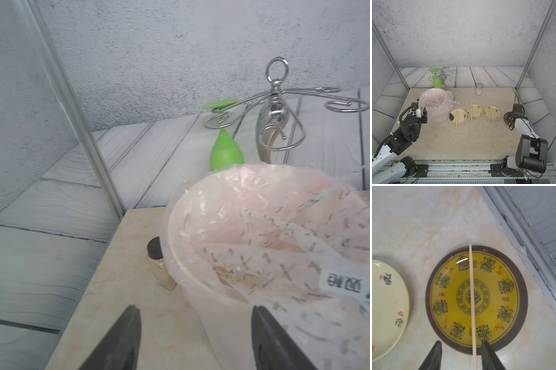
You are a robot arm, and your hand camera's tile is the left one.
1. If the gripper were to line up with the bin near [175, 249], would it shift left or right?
Pretty sure it's left.
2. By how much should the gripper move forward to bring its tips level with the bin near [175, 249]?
It's 8.9 centimetres.
